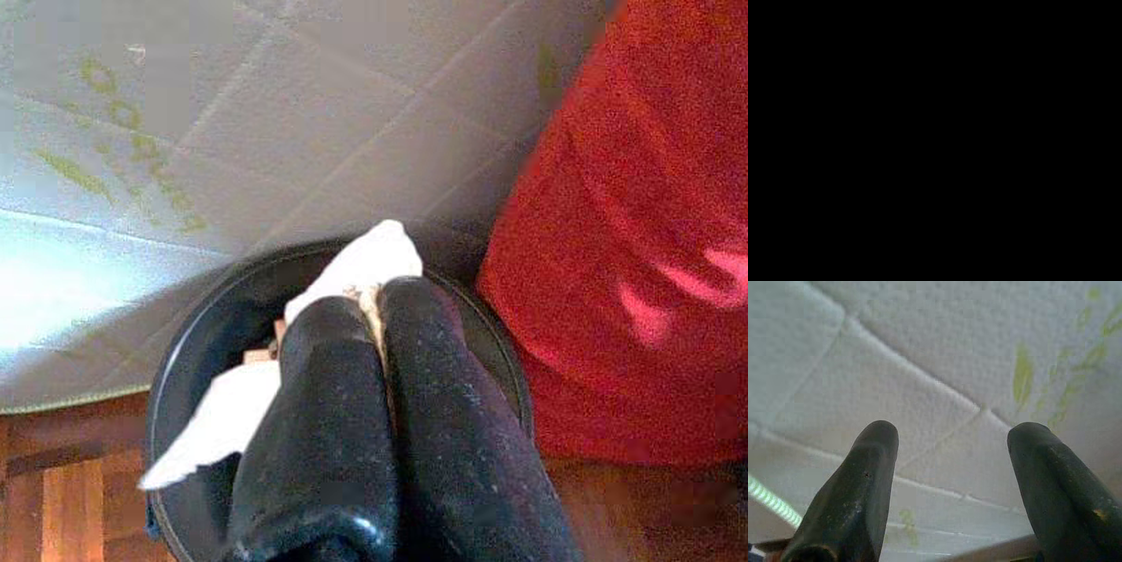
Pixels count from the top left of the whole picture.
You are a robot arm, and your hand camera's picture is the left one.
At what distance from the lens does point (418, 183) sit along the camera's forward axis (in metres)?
0.432

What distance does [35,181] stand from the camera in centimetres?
31.6

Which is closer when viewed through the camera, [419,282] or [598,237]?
[419,282]

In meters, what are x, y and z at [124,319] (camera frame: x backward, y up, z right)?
(-0.518, -0.036, -0.234)

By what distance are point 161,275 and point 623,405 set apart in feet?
1.302

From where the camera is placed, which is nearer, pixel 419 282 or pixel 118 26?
pixel 419 282

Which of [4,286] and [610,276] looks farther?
[4,286]

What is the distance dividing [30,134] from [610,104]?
285 mm

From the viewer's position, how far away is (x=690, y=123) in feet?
0.716

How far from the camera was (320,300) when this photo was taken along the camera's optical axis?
0.085m

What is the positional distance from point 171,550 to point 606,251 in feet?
1.116

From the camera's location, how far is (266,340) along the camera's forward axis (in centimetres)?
53.5

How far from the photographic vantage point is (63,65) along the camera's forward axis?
0.820 ft

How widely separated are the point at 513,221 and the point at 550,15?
0.424 ft

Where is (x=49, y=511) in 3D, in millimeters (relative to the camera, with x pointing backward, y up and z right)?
(-649, -272, -384)

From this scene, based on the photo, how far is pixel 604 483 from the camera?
0.647 m

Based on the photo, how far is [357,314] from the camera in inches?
3.28

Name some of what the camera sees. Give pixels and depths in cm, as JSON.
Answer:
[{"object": "tissue", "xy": [362, 261], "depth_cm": 11.6}, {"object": "bin", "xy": [178, 366], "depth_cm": 45.6}]
